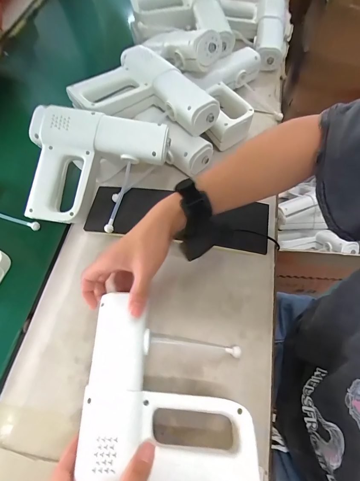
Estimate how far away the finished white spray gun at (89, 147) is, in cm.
45.8
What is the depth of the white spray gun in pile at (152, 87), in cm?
47.3
